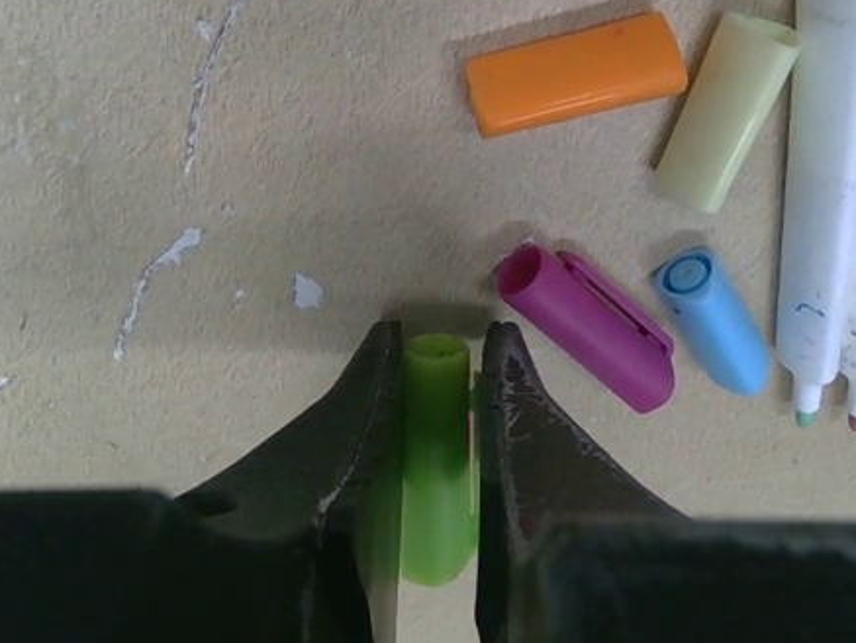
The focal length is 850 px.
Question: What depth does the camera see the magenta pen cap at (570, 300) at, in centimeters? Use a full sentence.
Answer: The estimated depth of the magenta pen cap at (570, 300) from the camera is 14.4 cm.

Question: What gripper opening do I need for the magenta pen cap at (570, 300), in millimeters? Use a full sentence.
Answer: Measured across, the magenta pen cap at (570, 300) comes to 14 mm.

